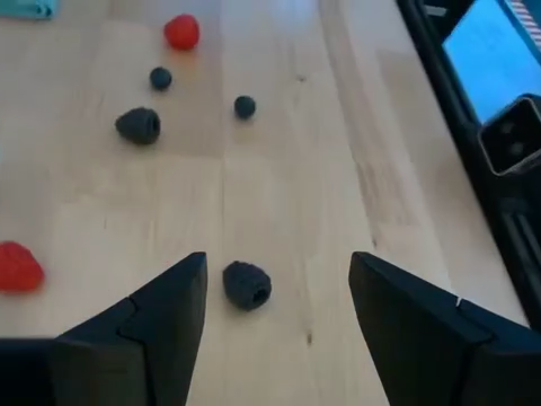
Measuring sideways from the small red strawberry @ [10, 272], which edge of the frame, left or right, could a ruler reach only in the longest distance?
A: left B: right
B
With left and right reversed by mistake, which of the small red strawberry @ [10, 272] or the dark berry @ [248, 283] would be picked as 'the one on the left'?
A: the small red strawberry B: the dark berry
B
